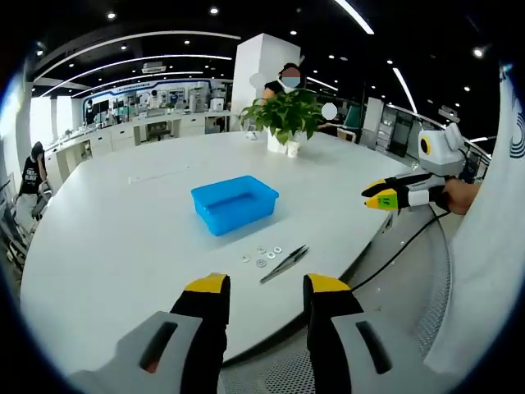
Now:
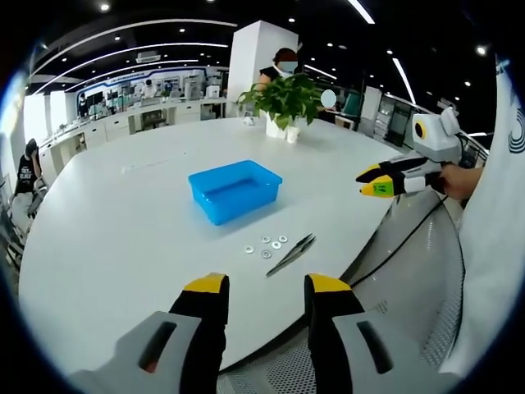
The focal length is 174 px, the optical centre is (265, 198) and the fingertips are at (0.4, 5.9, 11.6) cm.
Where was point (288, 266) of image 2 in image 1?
[281, 274]
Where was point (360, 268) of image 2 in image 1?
[353, 277]
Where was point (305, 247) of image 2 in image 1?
[298, 257]
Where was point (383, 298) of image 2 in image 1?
[377, 305]
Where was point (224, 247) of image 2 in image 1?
[221, 256]
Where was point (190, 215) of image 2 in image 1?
[191, 227]
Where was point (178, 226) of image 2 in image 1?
[180, 236]
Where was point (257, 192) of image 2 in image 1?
[255, 206]
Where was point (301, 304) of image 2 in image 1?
[298, 304]
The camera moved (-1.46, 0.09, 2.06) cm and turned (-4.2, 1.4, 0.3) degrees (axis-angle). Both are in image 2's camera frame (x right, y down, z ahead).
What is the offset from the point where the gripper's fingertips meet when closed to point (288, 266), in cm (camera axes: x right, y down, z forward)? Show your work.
In image 1: (281, 274)
Lens distortion: too large to triangulate
Depth ~ 24.9 cm
Right of the camera ~ 3.6 cm
Down from the camera ~ 10.3 cm
From the fingertips = (right, down, depth) - fingertips = (3.6, 10.3, 24.9) - (0.4, 5.9, 11.6) = (3.2, 4.4, 13.3) cm
Would the fingertips close on that exact spot? no
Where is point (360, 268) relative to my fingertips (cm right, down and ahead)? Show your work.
In image 1: (353, 277)
Lens distortion: too large to triangulate
Depth ~ 25.1 cm
Right of the camera ~ 16.5 cm
Down from the camera ~ 12.2 cm
From the fingertips = (right, down, depth) - fingertips = (16.5, 12.2, 25.1) - (0.4, 5.9, 11.6) = (16.1, 6.3, 13.5) cm
Would the fingertips close on that exact spot? no
